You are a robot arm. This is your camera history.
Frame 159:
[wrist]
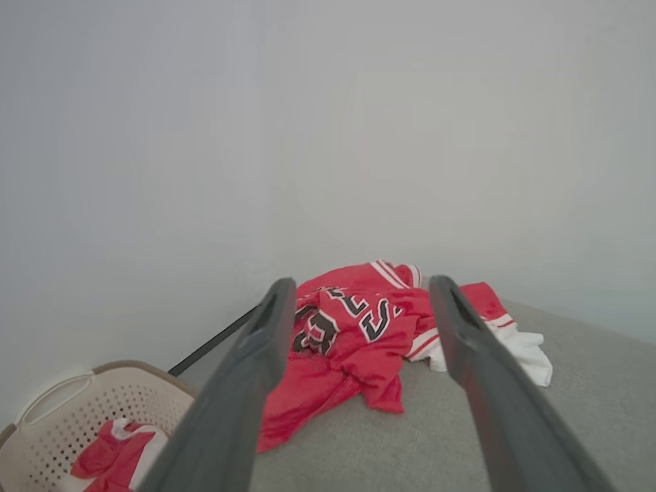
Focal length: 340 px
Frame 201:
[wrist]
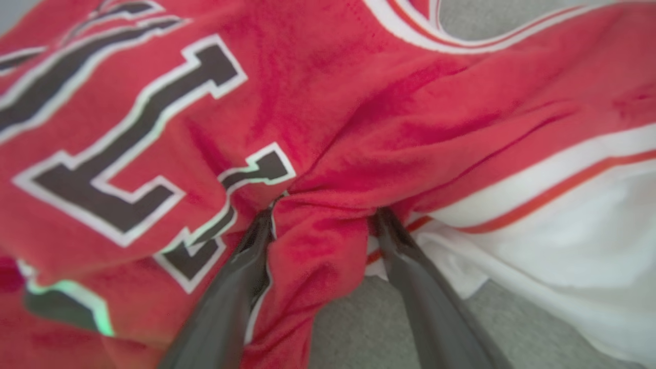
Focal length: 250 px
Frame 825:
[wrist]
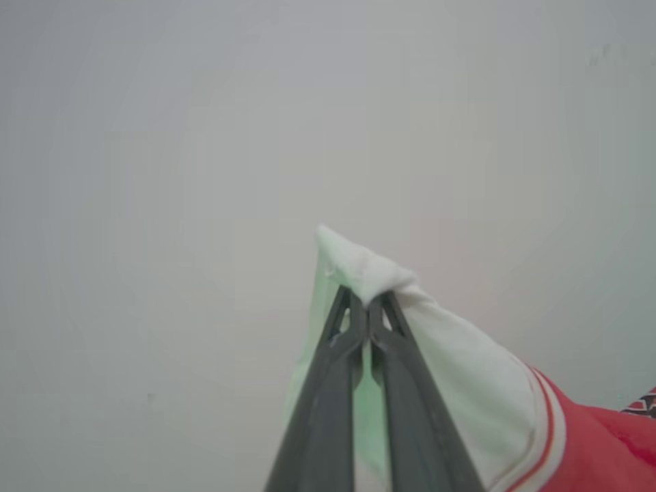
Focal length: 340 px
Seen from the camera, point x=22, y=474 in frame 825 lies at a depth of 31.9 cm.
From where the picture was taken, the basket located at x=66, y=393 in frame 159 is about 56.1 cm away.
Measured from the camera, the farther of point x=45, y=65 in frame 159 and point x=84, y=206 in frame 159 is point x=84, y=206 in frame 159.
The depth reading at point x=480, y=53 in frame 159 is 45.6 cm.
